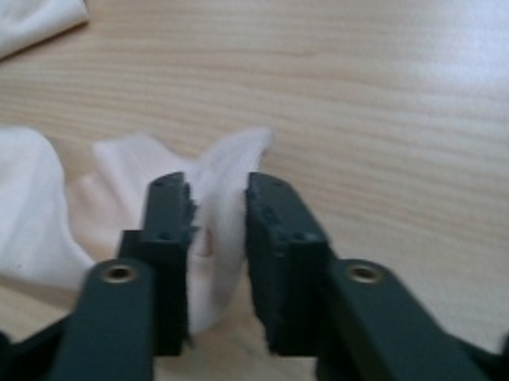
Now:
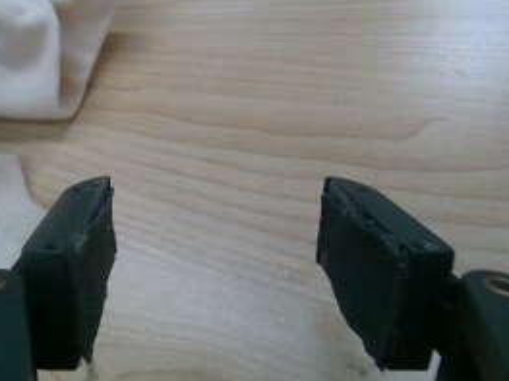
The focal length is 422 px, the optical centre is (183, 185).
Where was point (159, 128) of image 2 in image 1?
[355, 95]
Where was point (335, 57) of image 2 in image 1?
out of view
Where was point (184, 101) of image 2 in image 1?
[377, 67]
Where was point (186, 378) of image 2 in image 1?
hidden
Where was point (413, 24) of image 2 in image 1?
out of view
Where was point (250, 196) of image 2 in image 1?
[504, 167]
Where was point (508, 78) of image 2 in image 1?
out of view
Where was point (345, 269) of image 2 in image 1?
on the gripper
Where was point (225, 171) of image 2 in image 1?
[459, 140]
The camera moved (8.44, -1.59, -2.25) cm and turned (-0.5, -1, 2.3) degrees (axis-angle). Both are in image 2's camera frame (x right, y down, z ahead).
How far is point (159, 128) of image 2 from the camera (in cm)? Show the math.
In image 1: (355, 95)
Lens distortion: small
With the camera's turn undone = (355, 95) rotated by (0.5, 1, -2.3) degrees = (360, 83)
Disparity in x = 360 − 159 = 201 px
Pixels from centre = 360 − 183 = 177 px
Depth = (focal length × move right − pixels from centre × move ahead) ÷ disparity = (422 × 8.44 − 177 × (-2.25)) ÷ 201 = (3561.68 − (-398.25)) ÷ 201 = 3959.93 ÷ 201 = 19.7 cm
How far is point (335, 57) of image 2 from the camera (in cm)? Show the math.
In image 1: out of view, so can't triangulate
Depth by eye ≈ 19.4 cm
